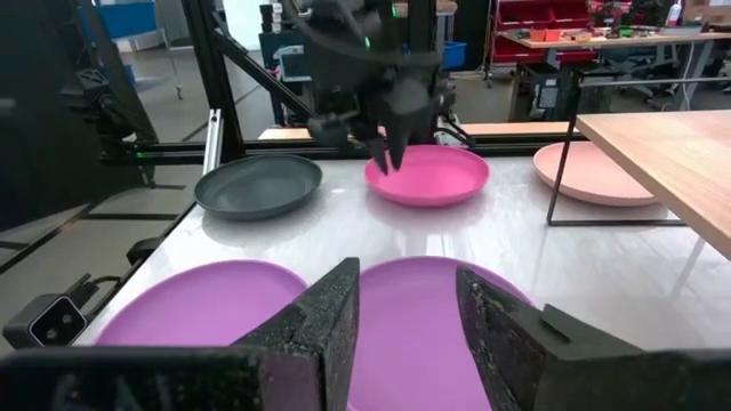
When the spot at pixel (x=487, y=369) and the salmon plate seen at (x=588, y=171) are compared by camera distance, the farther is the salmon plate seen at (x=588, y=171).
When the spot at pixel (x=66, y=127) and the spot at pixel (x=299, y=233) are compared by camera distance, the farther is the spot at pixel (x=66, y=127).
When the spot at pixel (x=594, y=308) and the spot at pixel (x=23, y=134) are compared by camera distance, the farther is the spot at pixel (x=23, y=134).
When the spot at pixel (x=94, y=255) and the spot at pixel (x=515, y=37) are compared by camera distance, the farther is the spot at pixel (x=515, y=37).
